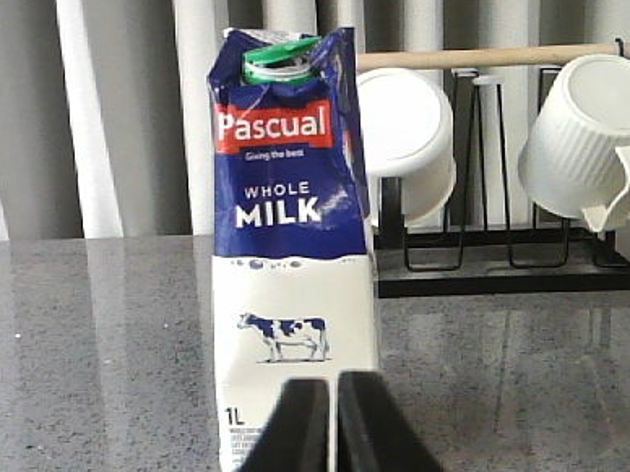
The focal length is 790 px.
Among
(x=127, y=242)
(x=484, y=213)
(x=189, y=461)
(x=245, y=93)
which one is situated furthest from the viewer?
(x=127, y=242)

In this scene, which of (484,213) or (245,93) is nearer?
(245,93)

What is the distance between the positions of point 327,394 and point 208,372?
0.384 meters

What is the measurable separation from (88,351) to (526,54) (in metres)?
0.380

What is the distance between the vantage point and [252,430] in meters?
0.362

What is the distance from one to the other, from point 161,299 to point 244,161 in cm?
31.2

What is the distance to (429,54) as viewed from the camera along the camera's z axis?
603mm

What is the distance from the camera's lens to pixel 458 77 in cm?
63.7

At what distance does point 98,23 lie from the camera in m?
0.734

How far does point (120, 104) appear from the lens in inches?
29.92

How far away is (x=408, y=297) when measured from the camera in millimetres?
589

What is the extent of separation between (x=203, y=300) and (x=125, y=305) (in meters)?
0.058

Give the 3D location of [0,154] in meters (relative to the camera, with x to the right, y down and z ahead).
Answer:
(-0.298, -0.077, 0.773)

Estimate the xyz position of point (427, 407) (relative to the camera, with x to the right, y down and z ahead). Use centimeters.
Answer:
(6.0, 9.2, 42.4)

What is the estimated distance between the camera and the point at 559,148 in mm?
543

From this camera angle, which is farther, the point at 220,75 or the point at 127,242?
the point at 127,242

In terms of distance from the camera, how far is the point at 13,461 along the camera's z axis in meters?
0.395

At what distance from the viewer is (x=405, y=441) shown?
9.2 cm

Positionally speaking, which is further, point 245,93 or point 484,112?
point 484,112

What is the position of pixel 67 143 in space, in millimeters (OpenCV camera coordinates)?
(-248, -93, 812)

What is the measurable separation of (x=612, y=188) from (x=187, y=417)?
331mm

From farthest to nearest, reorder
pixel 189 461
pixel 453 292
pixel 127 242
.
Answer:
pixel 127 242
pixel 453 292
pixel 189 461

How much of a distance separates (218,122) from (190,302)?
0.989ft
